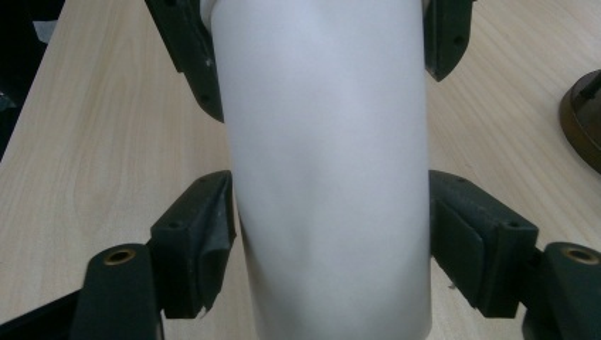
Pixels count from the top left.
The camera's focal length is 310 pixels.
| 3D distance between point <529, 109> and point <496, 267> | 19 cm |
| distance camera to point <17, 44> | 35 cm |
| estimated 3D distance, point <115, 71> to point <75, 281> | 16 cm |
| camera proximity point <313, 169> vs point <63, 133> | point <313, 169> |
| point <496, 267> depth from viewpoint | 6 cm |
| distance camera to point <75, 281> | 15 cm |
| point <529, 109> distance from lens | 20 cm |
